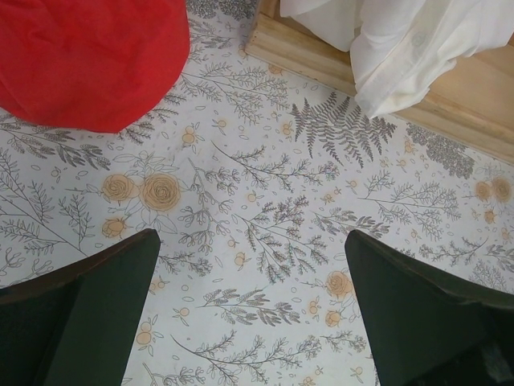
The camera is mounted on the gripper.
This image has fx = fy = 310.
if the hand moves 30 centimetres straight ahead, does it still fall short of the red cloth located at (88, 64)
(A) Yes
(B) No
Answer: B
The red cloth is on the left or the right of the end effector?
(A) left
(B) right
Answer: A
